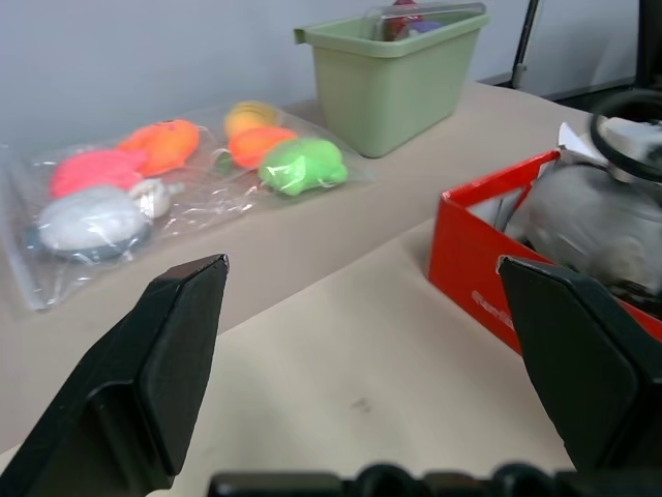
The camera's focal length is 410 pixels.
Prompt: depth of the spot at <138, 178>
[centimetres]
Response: 41.1

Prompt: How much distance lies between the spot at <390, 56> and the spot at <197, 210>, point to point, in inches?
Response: 10.1

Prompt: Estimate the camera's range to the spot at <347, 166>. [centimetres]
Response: 48.9

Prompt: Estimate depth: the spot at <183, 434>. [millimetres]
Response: 72

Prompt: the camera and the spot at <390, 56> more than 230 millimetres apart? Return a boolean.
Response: true

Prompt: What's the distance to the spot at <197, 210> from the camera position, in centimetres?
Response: 39.9

